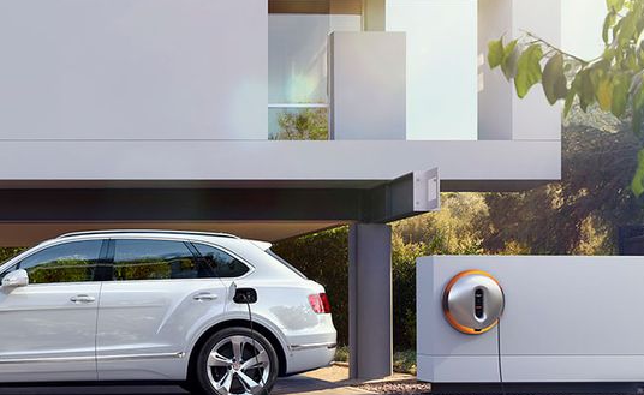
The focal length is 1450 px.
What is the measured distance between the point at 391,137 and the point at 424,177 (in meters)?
2.61

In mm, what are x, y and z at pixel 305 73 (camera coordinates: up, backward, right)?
(1681, -19760, -224)

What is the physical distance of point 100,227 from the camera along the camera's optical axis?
64.9 ft

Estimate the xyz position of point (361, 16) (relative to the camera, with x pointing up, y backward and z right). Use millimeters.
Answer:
(2542, -20442, 540)

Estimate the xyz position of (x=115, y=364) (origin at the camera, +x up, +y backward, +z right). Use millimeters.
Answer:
(-1591, -13698, -1955)

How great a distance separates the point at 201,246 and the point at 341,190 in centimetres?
625

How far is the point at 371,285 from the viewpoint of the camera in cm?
1970

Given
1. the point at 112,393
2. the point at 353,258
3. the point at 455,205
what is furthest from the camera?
the point at 455,205

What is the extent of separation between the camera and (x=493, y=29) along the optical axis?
19676 mm

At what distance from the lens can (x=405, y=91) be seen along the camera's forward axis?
19.5 m

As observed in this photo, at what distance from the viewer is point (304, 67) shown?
1988cm

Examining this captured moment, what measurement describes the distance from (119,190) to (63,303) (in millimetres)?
5920

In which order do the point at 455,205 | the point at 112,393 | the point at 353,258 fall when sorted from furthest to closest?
the point at 455,205 → the point at 353,258 → the point at 112,393

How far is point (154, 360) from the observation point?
45.3ft

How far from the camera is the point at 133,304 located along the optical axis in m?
13.8

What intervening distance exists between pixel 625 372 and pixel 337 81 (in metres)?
5.24

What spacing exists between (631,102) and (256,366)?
33.8 feet

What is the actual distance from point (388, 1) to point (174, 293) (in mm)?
7755

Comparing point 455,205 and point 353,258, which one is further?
point 455,205

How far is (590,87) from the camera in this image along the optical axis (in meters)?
4.16

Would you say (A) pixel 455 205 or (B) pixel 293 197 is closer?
(B) pixel 293 197

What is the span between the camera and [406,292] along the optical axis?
29.0 metres
